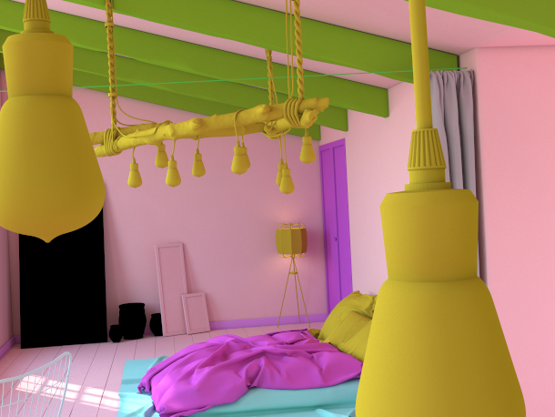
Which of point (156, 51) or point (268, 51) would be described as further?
point (156, 51)

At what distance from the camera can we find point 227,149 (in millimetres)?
11658

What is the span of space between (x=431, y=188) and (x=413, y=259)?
0.04 meters

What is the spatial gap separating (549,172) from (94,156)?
571 centimetres

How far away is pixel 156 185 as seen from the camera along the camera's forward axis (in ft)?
37.8

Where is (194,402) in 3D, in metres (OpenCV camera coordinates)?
(-0.72, 1.68, 7.01)

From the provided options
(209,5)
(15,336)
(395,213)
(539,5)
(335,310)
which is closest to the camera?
(395,213)

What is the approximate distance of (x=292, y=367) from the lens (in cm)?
735

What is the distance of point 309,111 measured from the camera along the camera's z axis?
481 centimetres

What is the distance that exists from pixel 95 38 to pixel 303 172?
186 inches

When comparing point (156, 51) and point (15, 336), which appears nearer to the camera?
point (156, 51)

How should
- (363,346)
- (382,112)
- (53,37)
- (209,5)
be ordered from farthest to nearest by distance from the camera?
(382,112) > (363,346) > (209,5) > (53,37)

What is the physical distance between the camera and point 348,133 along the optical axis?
32.7 feet

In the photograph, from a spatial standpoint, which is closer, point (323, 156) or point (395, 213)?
point (395, 213)

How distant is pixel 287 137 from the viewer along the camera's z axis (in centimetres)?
1178

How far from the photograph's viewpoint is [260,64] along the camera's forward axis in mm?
7995

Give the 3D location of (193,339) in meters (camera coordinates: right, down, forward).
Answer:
(-1.14, 1.77, 10.98)

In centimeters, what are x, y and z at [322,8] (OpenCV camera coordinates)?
(32, -142, 568)

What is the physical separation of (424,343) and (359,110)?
7.85m

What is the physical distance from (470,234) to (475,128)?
571 cm

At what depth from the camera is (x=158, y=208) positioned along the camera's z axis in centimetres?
1153

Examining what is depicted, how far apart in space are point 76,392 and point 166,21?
421cm

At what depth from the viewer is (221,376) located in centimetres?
717
